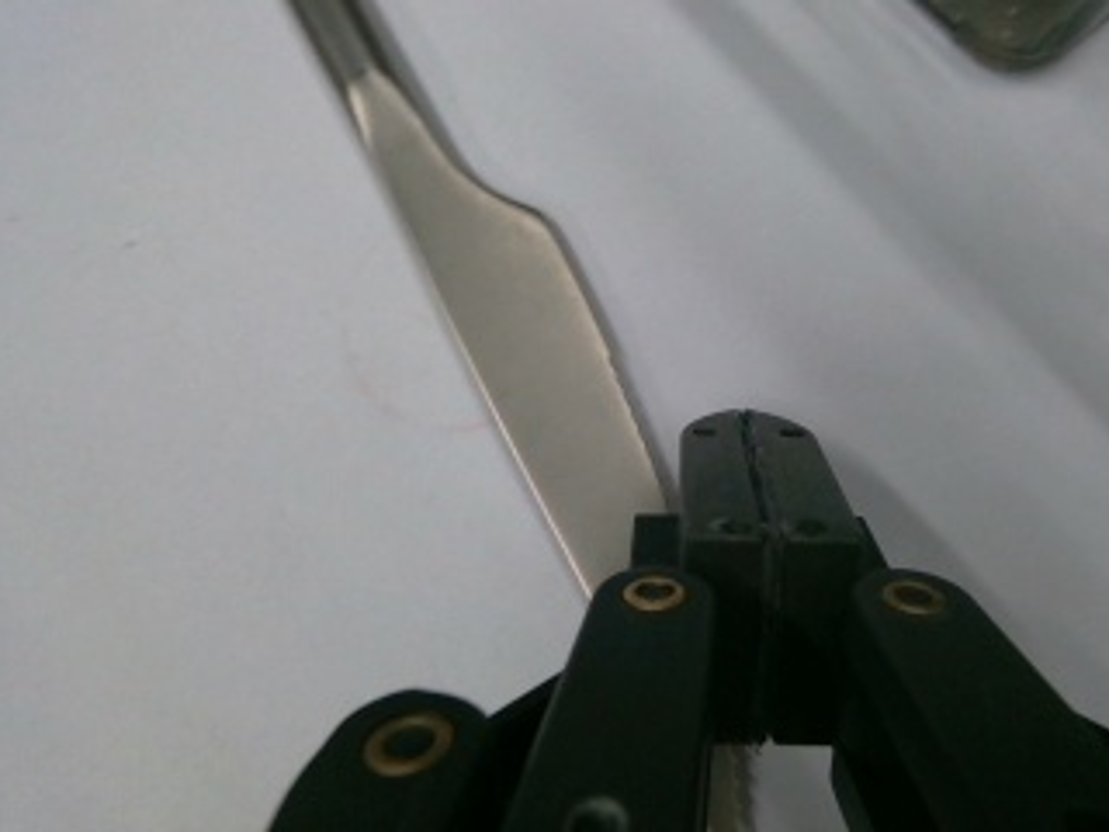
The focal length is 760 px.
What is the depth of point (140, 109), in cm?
13.4
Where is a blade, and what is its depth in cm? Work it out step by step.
Pixel: (493, 254)
Endpoints: (440, 296), (555, 240)
Apparent span = sqrt((555 - 440)^2 + (296 - 240)^2) = 128 px
Physical span ≈ 2.1 cm
Depth = focal length * physical span / apparent span = 760 * 2.1 / 128 = 12.5 cm
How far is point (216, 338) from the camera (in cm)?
12.3
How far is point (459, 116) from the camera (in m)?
0.129
